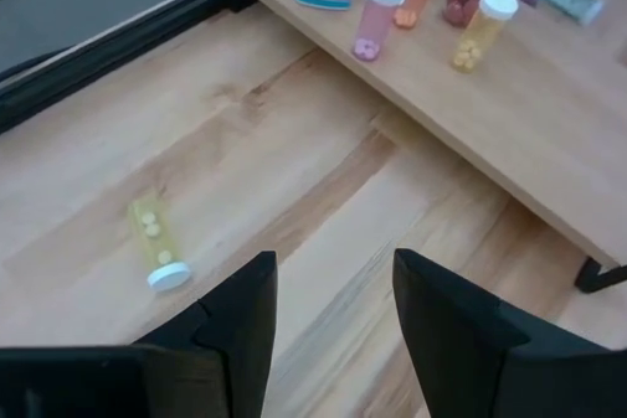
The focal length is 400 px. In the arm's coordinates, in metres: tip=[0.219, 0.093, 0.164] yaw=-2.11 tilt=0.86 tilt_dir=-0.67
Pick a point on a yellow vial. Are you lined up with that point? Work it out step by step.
Yellow vial: at (497, 10)
Where the gripper would land if lowered vertically: (274, 356)
Error right in the image ~ 0.142 m
Error up in the image ~ 0.218 m
Image right, in the arm's axes = (cos(yaw), sin(yaw)) = (cos(-2.11), sin(-2.11)) = (-0.513, -0.858)
Image up, in the arm's axes = (-sin(yaw), cos(yaw)) = (0.858, -0.513)
Move = error right * image right + error up * image up = 0.142 * (-0.513, -0.858) + 0.218 * (0.858, -0.513) = (0.114, -0.234) m
Target = tip + move = (0.219, 0.093) + (0.114, -0.234) = (0.333, -0.141) m
Distance to move = sqrt(0.114**2 + (-0.234)**2) = 0.260 m
Lined up (within 0.02 m)? 0.260 >= 0.02, so no
